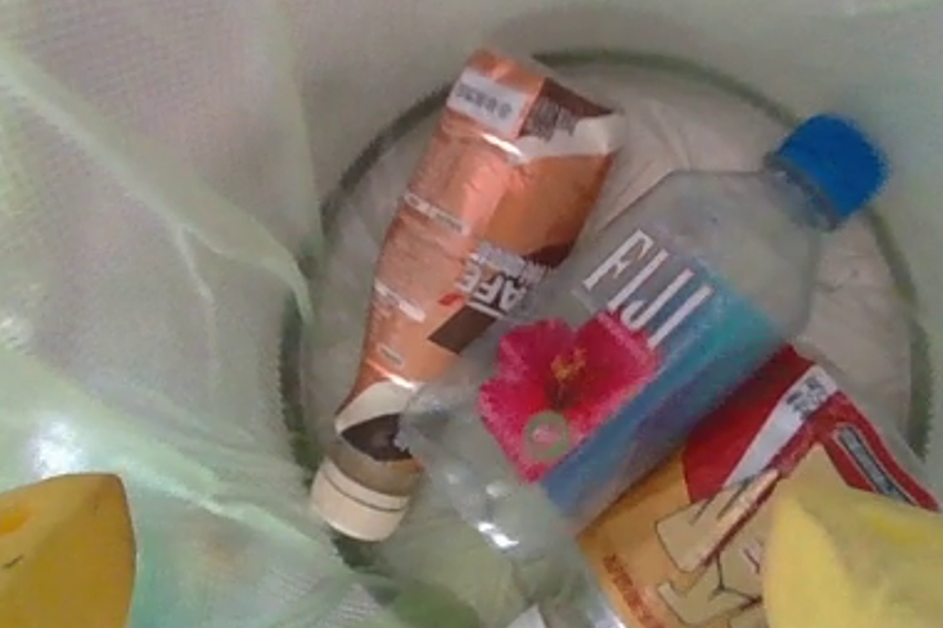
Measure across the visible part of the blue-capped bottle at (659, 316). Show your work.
Actual span ≈ 16.2 cm
Edge pixels: (455, 503), (862, 132)
Apparent span = √((862 - 455)² + (503 - 132)²) = 551 px
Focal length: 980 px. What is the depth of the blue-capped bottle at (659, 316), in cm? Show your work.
Depth = focal length · actual span / apparent span = 980 · 16.2 / 551 = 28.8 cm
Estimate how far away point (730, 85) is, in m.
0.33
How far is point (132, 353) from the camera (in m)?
0.23
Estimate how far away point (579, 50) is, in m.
0.33
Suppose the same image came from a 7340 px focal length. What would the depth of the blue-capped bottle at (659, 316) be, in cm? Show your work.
Depth = focal length · actual span / apparent span = 7340 · 16.2 / 551 = 215.8 cm
